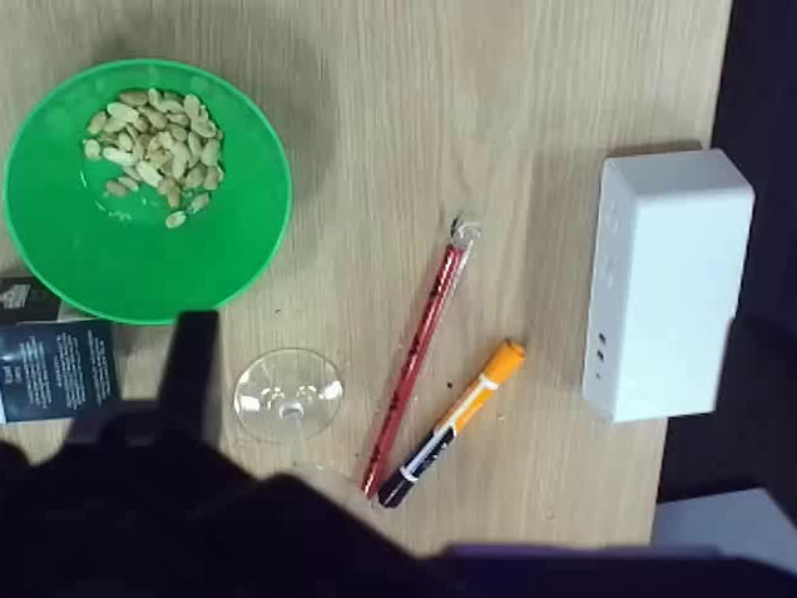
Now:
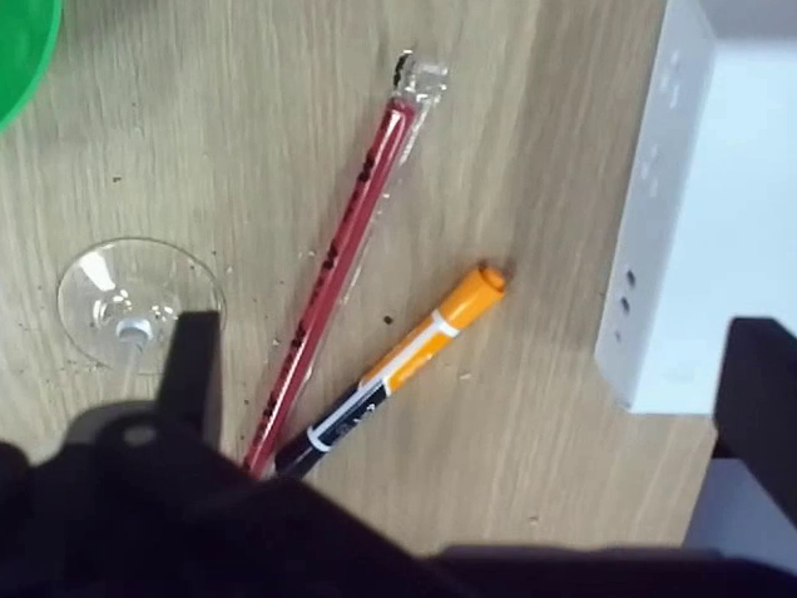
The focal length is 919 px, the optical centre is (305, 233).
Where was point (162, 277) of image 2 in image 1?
[303, 373]
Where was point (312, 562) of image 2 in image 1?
on the gripper
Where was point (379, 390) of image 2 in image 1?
[448, 433]
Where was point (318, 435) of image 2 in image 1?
[409, 471]
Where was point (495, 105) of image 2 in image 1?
[509, 241]
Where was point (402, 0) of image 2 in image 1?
[451, 186]
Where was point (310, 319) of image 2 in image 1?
[402, 389]
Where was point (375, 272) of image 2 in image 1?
[439, 354]
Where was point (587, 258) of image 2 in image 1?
[571, 330]
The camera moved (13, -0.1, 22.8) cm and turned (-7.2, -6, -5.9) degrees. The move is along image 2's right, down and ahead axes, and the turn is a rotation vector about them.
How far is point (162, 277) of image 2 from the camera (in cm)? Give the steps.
Same point in image 1: (303, 373)
Lens distortion: small
Without the rotation = (303, 373) rotated by (7.2, 6, 5.9) degrees = (391, 261)
Shift in x = 391 - 162 = 229 px
Pixels from centre = 391 - 305 = 86 px
Depth = (focal length * move right - pixels from centre * move ahead) / shift = (919 * 13 - 86 * 22.8) / 229 = (11947 - 1960.8) / 229 = 9986.2 / 229 = 43.6 cm
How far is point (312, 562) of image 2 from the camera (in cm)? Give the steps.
Same point in image 1: it moves with the camera, so can't triangulate
Depth by eye ≈ 8.5 cm
